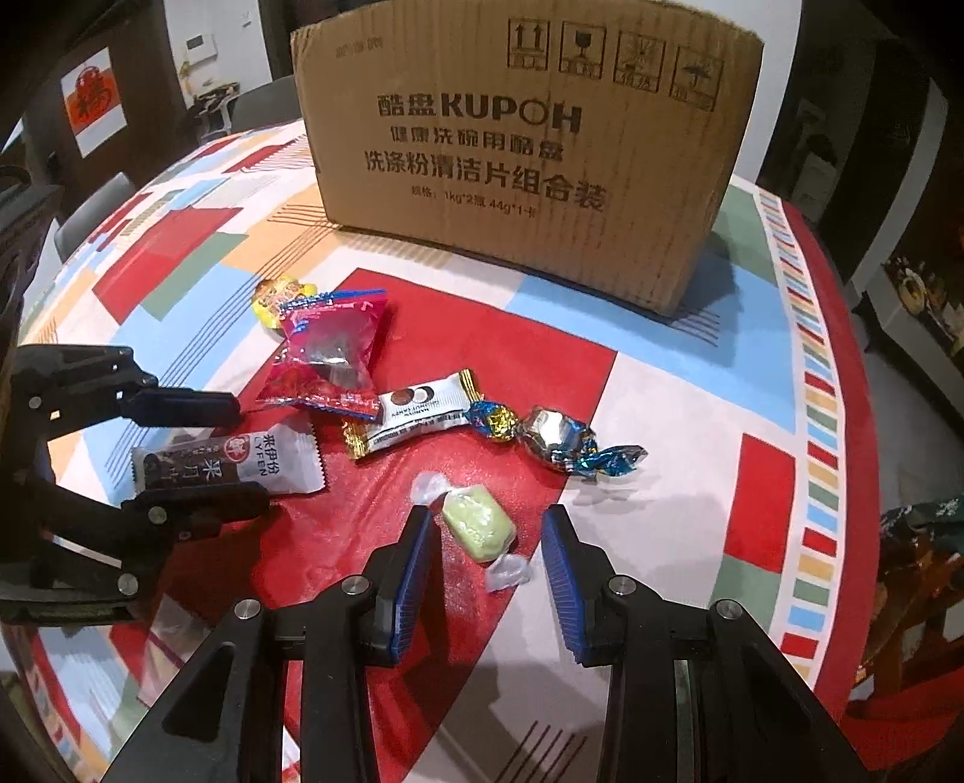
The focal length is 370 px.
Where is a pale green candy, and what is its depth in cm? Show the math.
Position in the image: (476, 520)
Opposite edges: (452, 490), (502, 553)
Size in the image = √((502 - 452)² + (553 - 490)²) = 80 px
Real size ≈ 2.7 cm
Depth = focal length × real size / size in the image = 370 × 2.7 / 80 = 12.5 cm
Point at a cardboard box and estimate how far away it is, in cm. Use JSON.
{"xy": [570, 140], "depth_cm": 11.9}
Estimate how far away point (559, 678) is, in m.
0.100
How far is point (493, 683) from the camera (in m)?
0.100
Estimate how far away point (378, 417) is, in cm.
13.9
